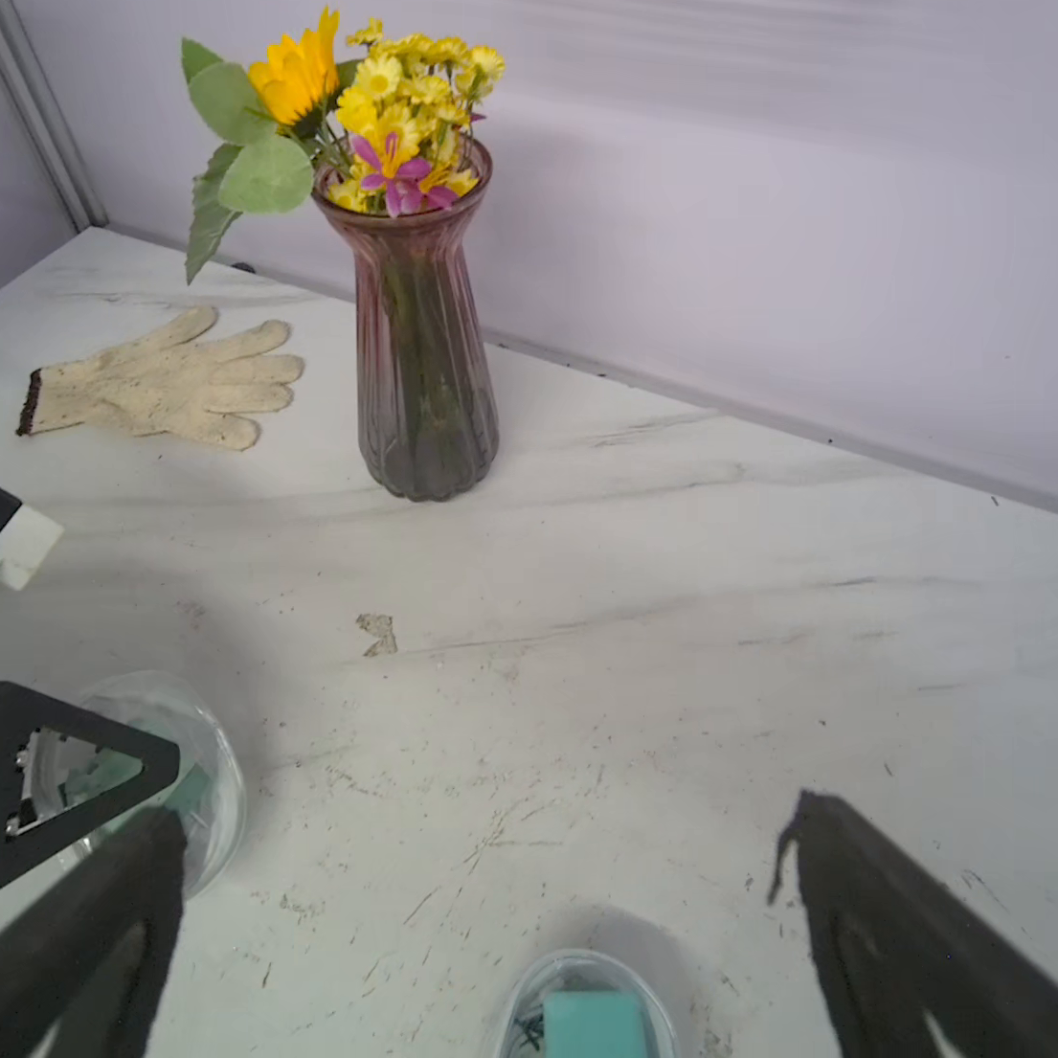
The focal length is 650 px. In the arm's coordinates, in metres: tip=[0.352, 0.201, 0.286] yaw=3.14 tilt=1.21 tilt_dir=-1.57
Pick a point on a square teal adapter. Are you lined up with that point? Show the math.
Square teal adapter: pixel (591, 1017)
Where the gripper would land, going straight down: (487, 1018)
Error right in the image ≈ 0.042 m
Error up in the image ≈ -0.002 m
Image right, in the arm's axes = (cos(yaw), sin(yaw)) = (cos(3.14), sin(3.14)) = (-1.000, 0.002)
Image up, in the arm's axes = (-sin(yaw), cos(yaw)) = (-0.002, -1.000)
Move = error right × image right + error up × image up = 0.042 × (-1.000, 0.002) + (-0.002) × (-0.002, -1.000) = (-0.042, 0.002) m
New position = tip + move = (0.352, 0.201) + (-0.042, 0.002) = (0.310, 0.203) m
Length of the move = √((-0.042)² + 0.002²) = 0.042 m
Lined up (within 0.02 m)? 0.042 ≥ 0.02, so no
